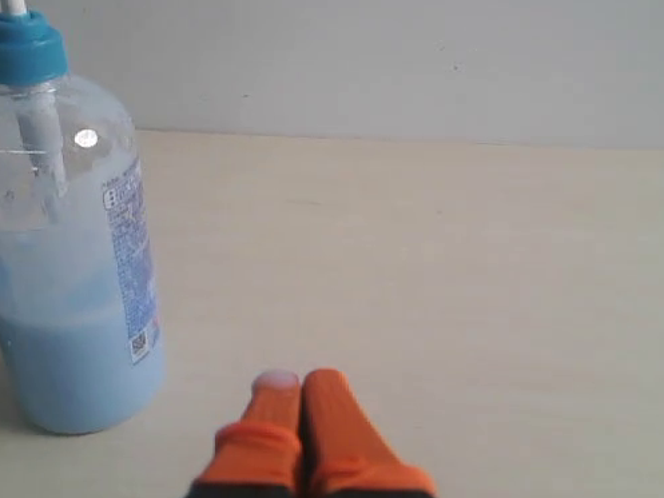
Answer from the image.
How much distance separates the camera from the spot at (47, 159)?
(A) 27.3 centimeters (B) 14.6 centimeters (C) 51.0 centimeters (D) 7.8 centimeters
A
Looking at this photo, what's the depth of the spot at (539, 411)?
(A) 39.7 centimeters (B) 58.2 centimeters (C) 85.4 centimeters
A
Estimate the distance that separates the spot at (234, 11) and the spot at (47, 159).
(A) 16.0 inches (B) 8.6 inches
A
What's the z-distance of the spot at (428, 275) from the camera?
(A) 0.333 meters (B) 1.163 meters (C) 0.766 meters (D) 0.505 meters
D
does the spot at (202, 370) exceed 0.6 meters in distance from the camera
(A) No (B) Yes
A
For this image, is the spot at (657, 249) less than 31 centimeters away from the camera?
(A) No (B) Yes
A
